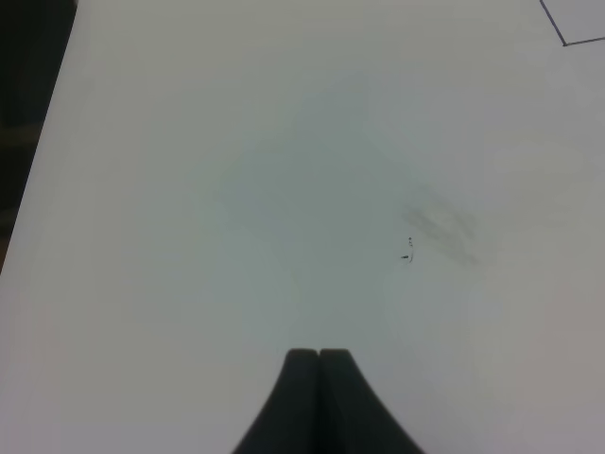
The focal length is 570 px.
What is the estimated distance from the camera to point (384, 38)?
0.504m

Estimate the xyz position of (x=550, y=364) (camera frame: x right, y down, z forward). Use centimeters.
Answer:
(14.2, 8.0, 33.1)

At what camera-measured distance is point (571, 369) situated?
0.328m

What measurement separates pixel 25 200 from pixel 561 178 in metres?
0.394

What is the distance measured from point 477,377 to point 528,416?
32mm

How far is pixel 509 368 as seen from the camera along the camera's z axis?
1.094 ft

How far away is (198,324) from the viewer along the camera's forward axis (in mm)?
373

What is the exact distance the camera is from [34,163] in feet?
1.532

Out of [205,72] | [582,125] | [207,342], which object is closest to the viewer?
[207,342]

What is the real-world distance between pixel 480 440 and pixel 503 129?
0.739 ft

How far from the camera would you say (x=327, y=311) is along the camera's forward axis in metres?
0.368

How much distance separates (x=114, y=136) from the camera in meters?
0.472

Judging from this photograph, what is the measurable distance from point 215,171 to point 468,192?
18.8 cm

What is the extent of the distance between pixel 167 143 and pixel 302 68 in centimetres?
13.3

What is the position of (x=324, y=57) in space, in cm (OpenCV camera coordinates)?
(2.0, -14.5, 50.2)

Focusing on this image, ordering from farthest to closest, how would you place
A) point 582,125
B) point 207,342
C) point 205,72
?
point 205,72 → point 582,125 → point 207,342

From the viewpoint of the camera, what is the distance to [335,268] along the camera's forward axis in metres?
0.385

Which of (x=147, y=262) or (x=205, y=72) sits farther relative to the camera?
(x=205, y=72)

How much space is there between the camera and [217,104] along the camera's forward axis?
48.4cm

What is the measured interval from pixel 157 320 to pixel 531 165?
0.912 feet

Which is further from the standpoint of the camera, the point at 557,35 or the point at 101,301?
the point at 557,35

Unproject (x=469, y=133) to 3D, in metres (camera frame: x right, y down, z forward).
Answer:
(0.125, -0.067, 0.431)
